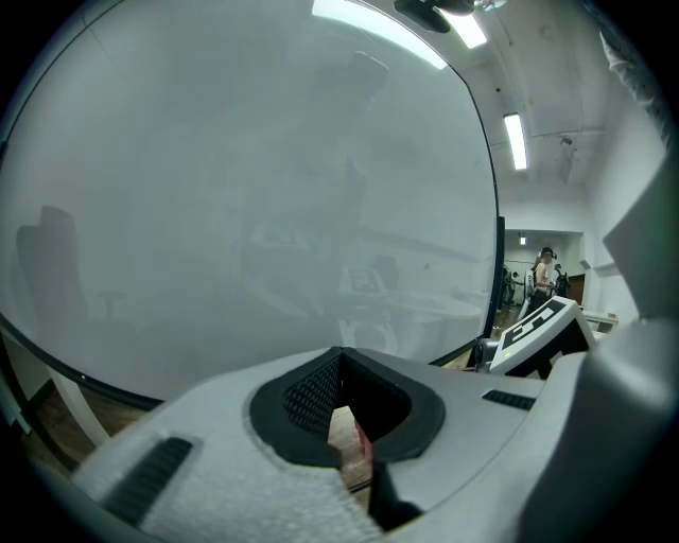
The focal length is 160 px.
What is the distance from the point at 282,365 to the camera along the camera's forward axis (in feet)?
0.251

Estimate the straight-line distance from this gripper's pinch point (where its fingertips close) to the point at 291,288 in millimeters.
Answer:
63

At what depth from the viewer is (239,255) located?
0.100 meters

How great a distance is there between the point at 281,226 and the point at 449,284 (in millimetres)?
238

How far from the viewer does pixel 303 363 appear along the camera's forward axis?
0.080 meters

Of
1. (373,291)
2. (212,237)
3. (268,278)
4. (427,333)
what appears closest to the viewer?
(212,237)

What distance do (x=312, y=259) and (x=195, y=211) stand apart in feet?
0.301

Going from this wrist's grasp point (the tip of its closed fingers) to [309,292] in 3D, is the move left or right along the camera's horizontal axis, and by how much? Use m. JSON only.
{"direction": "left", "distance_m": 0.033}

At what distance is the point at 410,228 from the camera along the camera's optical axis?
0.166 m

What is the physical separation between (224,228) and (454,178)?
0.311 metres

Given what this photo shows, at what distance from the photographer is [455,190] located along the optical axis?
209mm

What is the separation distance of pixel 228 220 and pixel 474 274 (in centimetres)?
37.5

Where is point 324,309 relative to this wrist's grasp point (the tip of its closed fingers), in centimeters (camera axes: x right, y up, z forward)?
(-2.1, 1.9, 2.0)

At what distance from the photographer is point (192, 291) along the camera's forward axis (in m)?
0.087

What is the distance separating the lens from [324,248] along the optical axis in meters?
0.127

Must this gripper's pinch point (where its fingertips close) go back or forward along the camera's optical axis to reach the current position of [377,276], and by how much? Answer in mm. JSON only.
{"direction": "forward", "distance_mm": 42}

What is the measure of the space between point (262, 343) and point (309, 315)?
4.6cm

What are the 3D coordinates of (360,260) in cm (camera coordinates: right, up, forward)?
(1.9, 0.7, 14.2)

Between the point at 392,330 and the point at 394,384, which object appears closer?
the point at 394,384

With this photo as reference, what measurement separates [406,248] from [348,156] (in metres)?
0.110

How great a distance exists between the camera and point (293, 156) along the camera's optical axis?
10.8cm

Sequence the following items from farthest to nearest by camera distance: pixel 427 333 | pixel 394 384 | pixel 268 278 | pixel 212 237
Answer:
1. pixel 427 333
2. pixel 268 278
3. pixel 212 237
4. pixel 394 384

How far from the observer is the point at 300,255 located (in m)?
0.119

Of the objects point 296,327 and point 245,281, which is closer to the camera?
point 245,281

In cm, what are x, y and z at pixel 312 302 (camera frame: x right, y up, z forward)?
(-2.3, -3.0, 13.4)

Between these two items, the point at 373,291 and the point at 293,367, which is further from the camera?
the point at 373,291

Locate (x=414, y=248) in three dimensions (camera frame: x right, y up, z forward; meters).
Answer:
(0.085, 0.022, 0.172)
